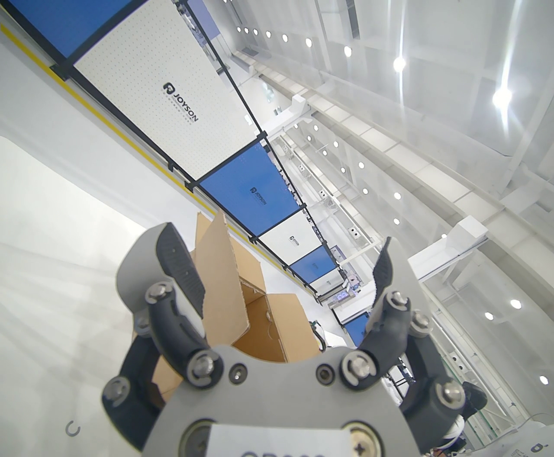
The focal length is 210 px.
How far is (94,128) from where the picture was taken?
5.213 ft

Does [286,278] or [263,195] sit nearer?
[263,195]

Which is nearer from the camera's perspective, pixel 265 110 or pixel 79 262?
pixel 79 262

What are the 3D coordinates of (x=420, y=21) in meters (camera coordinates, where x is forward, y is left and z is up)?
(5.329, -4.008, 6.019)

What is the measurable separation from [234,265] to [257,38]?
1382.9 centimetres

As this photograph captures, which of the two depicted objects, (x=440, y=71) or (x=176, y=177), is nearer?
(x=176, y=177)

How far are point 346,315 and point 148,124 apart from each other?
750.3 cm

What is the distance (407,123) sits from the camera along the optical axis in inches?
304.37

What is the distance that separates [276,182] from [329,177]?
23.730 feet

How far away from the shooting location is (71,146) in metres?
1.30

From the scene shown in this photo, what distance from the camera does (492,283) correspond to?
6810 mm

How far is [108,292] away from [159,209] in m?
1.69

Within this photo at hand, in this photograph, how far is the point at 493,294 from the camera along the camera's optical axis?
6.89 meters

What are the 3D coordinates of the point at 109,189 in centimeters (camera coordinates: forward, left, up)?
(142.0, 123.6, 28.3)

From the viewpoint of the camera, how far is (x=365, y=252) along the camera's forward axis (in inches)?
325.57

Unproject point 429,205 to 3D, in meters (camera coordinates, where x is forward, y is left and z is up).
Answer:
(7.595, -5.525, 0.867)

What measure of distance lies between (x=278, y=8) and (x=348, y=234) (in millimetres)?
10471

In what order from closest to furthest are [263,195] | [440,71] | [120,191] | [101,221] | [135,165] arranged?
[101,221]
[120,191]
[135,165]
[263,195]
[440,71]

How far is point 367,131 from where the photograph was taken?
28.131ft

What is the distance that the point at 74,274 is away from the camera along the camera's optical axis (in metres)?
0.34

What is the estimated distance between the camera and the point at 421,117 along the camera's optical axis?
719.8 centimetres

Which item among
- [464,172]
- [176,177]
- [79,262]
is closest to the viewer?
[79,262]

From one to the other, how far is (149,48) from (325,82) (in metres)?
10.03
